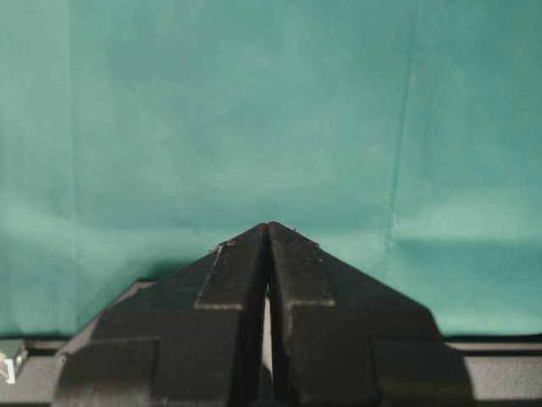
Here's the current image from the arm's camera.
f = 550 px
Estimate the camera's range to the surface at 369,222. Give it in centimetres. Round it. about 40 cm
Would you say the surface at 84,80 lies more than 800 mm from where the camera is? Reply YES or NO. NO
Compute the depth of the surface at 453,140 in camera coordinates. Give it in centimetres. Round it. about 39 cm
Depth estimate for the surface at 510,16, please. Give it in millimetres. about 364 mm
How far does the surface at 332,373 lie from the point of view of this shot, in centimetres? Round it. about 7 cm
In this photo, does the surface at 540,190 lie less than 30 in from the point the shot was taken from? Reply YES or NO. YES
